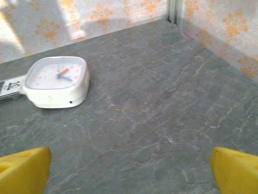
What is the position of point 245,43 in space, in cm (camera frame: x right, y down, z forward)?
(22.4, -10.1, 30.5)

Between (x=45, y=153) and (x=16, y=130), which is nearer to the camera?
(x=45, y=153)

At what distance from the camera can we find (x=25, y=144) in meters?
0.215

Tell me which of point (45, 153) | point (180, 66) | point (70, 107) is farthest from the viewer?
point (180, 66)

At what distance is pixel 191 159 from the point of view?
177 mm

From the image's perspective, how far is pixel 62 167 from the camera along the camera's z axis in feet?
0.614

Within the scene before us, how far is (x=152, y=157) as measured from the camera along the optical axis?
0.602 ft

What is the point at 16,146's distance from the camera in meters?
0.214

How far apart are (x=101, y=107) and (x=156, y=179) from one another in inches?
5.08

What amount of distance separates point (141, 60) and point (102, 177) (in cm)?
22.2

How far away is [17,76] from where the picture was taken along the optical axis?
31.0 centimetres

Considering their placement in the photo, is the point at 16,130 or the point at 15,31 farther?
the point at 15,31

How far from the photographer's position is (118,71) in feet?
0.991

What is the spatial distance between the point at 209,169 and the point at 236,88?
14.0cm

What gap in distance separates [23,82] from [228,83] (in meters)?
0.314

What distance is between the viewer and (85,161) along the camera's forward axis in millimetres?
189

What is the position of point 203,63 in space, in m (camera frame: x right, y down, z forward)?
(0.136, -0.060, 0.291)
